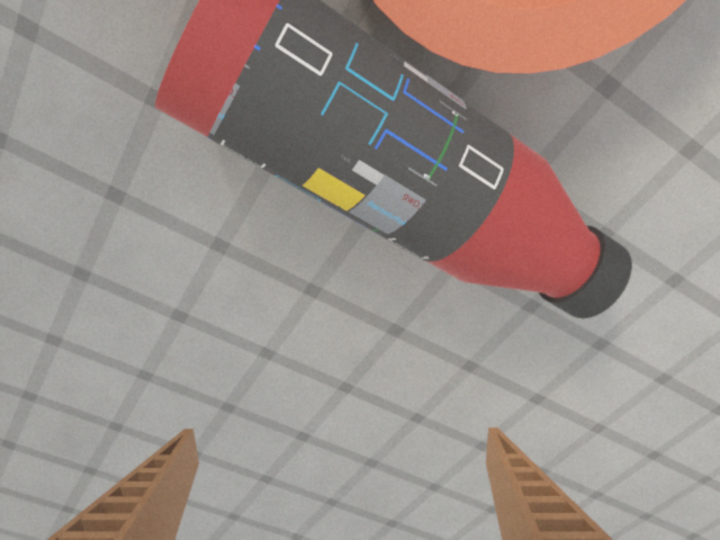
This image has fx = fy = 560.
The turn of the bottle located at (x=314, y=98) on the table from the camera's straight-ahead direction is 55 deg.
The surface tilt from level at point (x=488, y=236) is 3 deg.
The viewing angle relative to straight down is 35 deg.
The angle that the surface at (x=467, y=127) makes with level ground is 61 deg.
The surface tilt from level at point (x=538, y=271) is 20 deg.
